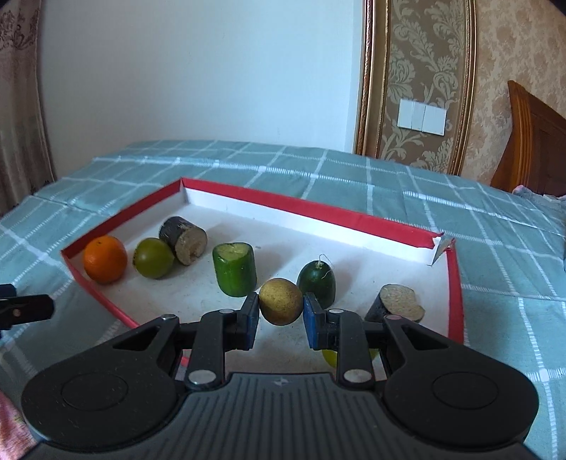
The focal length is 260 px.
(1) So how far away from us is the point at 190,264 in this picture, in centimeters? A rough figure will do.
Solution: Maybe 23 cm.
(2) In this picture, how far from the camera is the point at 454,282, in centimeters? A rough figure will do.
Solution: Roughly 17 cm.
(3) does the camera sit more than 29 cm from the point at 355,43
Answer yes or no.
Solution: yes
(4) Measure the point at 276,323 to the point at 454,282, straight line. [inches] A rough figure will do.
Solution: Looks like 6 in.
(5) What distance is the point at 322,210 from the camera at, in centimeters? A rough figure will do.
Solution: 26 cm or so.
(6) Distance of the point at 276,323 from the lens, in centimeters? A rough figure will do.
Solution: About 14 cm.
